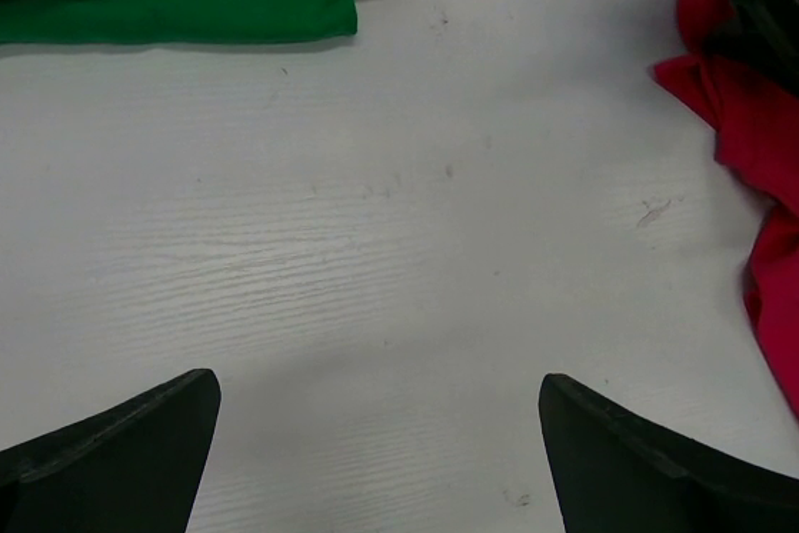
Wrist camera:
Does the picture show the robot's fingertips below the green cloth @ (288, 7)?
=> Yep.
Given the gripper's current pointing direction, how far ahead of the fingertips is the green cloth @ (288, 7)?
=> 21.1 cm.
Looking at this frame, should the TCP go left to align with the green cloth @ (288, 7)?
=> Yep.
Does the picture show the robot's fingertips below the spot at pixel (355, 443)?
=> Nope.
